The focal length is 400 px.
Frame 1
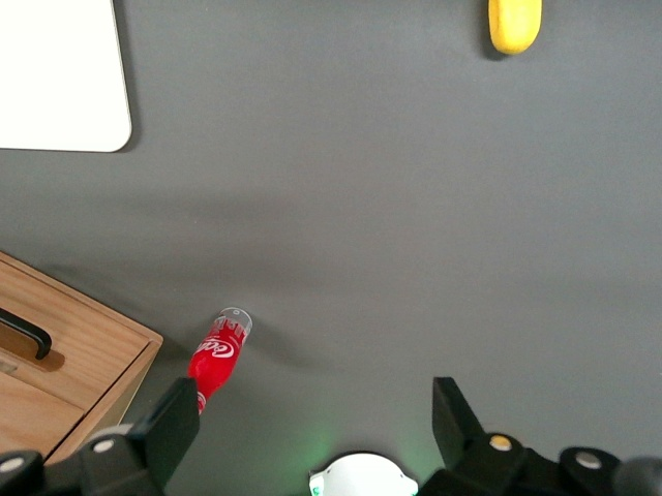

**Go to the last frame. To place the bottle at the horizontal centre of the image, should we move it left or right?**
Right

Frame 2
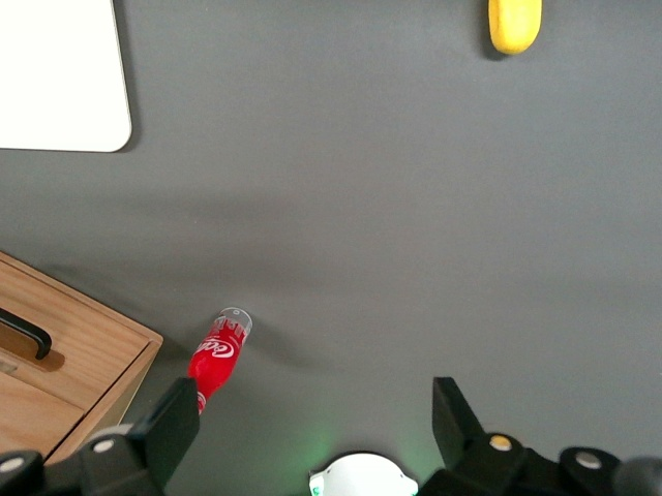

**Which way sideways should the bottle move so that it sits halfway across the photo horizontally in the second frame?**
Right

